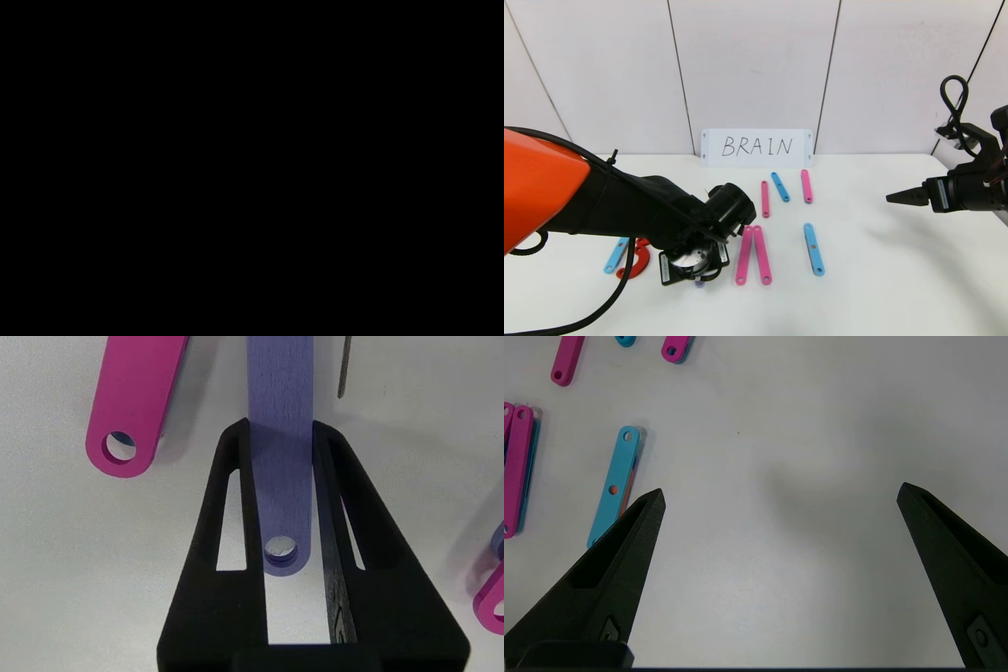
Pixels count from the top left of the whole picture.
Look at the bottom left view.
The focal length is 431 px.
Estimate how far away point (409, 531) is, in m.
0.139
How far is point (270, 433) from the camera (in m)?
0.118
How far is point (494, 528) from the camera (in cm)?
13.8
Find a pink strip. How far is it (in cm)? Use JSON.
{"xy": [146, 342], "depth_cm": 11.4}
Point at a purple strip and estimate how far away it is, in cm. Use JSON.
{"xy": [280, 414], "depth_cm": 11.7}
